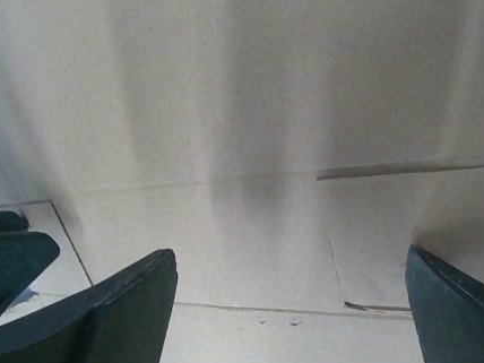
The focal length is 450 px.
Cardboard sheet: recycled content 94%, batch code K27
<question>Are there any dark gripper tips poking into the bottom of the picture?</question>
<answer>Yes, there are.</answer>
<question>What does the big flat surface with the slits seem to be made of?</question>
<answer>It seems to be made of cardboard.</answer>
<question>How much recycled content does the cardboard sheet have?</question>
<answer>The cardboard sheet has 94% recycled content.</answer>
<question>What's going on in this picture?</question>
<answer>A close-up view shows a plain, creased tan-grey surface with a few slits, with dark gripper parts at the bottom corners.</answer>
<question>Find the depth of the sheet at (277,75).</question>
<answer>13.7 centimeters.</answer>
